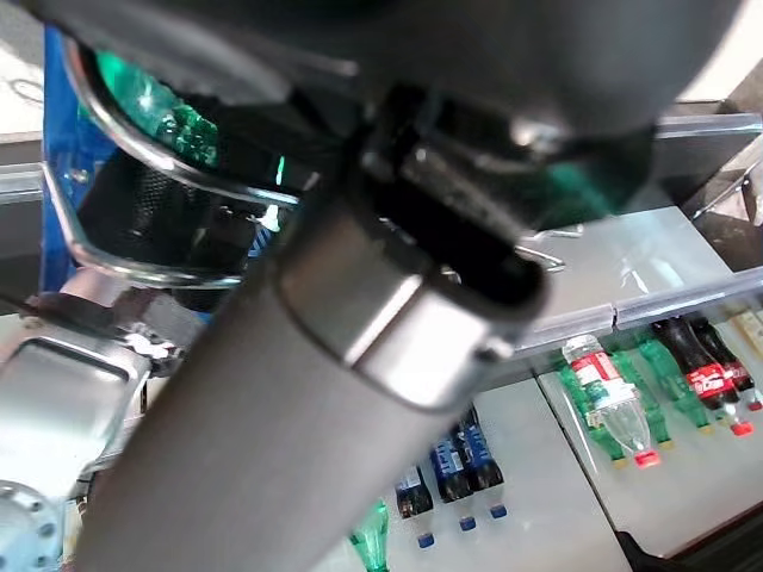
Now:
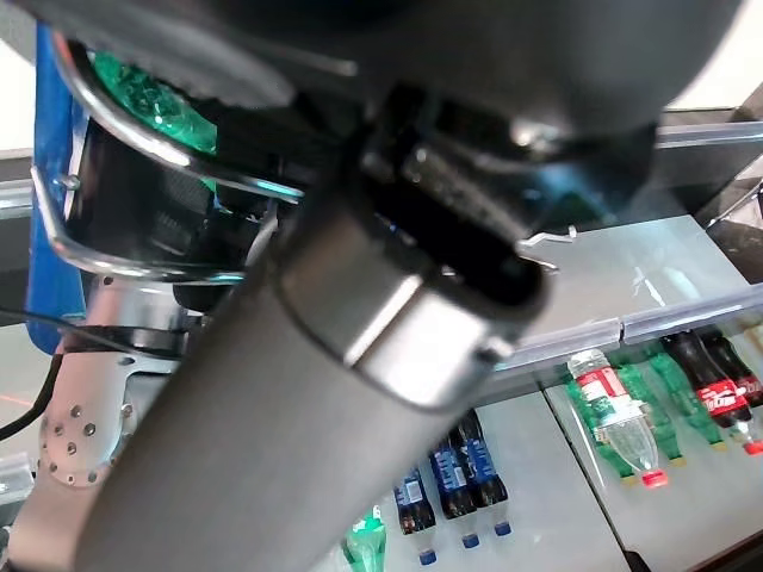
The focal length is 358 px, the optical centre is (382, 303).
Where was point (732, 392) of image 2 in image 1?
[720, 375]
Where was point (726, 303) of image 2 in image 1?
[712, 290]
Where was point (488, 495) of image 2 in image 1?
[484, 478]
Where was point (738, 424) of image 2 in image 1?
[726, 407]
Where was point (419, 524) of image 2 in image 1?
[417, 508]
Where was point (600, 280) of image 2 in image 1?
[590, 270]
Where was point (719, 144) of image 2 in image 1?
[705, 136]
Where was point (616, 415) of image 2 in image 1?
[610, 398]
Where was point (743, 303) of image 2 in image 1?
[727, 290]
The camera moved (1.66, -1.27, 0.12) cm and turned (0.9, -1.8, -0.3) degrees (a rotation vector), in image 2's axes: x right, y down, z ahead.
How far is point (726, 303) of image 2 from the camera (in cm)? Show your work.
In image 1: (712, 290)
Lens distortion: small
Corrected for the turn = (712, 290) rotated by (-0.9, 1.8, 0.3) degrees = (733, 297)
Shift in x = 733 - 726 = 7 px, too small to triangulate
Depth by eye ≈ 65.3 cm
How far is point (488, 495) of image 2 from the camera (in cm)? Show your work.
In image 1: (484, 478)
Lens distortion: small
Corrected for the turn = (484, 478) rotated by (-0.9, 1.8, 0.3) degrees = (496, 487)
Shift in x = 496 - 488 = 8 px, too small to triangulate
Depth by eye ≈ 66.6 cm
